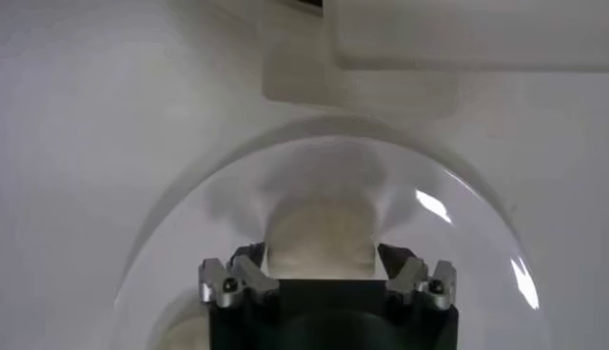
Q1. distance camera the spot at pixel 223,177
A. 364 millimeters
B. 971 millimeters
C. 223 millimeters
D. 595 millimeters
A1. C

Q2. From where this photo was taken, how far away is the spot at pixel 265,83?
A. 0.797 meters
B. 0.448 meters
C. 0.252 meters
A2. C

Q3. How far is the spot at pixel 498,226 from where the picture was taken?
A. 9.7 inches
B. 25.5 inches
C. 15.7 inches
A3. A

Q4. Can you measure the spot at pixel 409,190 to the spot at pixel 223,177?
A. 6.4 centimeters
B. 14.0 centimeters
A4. B

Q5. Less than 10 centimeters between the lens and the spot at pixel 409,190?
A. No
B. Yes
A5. A

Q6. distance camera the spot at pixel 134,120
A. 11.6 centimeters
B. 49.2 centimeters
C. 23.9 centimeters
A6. C

